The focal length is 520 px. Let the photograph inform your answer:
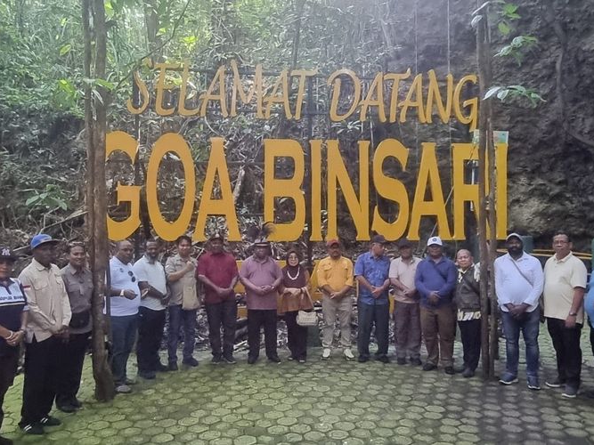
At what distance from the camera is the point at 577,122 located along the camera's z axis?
34.1 ft

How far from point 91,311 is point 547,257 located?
7.66 m

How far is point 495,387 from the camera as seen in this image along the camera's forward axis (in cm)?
566

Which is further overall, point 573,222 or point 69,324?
point 573,222

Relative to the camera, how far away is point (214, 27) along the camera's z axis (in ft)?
35.4

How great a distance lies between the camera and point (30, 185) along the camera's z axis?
10.1 metres

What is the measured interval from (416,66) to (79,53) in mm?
7434

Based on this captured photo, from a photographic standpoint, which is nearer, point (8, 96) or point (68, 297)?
point (68, 297)

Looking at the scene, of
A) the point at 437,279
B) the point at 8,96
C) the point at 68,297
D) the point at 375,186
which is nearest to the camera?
the point at 68,297

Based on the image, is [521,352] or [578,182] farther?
[578,182]

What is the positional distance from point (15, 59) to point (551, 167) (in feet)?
35.5

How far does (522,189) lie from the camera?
1081 cm

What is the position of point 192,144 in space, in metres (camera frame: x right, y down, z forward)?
(-1.96, -1.46, 9.80)

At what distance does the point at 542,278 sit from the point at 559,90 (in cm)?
601

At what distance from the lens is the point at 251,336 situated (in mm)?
6505

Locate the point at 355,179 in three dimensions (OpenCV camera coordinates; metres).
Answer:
(1.20, -0.88, 10.68)

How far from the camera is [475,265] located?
6192 millimetres

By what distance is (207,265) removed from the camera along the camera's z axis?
6.36 meters

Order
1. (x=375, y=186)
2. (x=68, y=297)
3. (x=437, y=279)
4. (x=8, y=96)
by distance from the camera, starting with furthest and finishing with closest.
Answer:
(x=8, y=96) > (x=375, y=186) > (x=437, y=279) > (x=68, y=297)

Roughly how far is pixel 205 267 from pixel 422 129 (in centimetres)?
679

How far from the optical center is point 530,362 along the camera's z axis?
219 inches

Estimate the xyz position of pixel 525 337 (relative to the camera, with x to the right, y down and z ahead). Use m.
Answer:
(2.45, 1.23, 5.63)

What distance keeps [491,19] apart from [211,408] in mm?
4954
